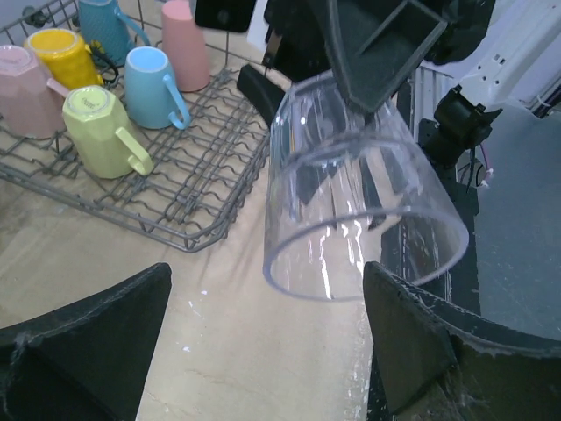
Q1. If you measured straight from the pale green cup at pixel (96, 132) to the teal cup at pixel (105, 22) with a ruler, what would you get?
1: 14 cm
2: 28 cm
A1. 2: 28 cm

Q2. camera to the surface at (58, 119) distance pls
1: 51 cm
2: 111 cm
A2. 1: 51 cm

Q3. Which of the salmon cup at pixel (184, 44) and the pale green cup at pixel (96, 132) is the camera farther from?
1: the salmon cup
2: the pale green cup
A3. 1: the salmon cup

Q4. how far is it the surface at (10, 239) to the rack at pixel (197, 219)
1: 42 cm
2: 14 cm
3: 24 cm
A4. 3: 24 cm

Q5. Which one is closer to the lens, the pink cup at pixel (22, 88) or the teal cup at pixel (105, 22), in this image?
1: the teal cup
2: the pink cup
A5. 2: the pink cup

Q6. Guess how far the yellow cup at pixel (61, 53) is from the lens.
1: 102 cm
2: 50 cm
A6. 2: 50 cm

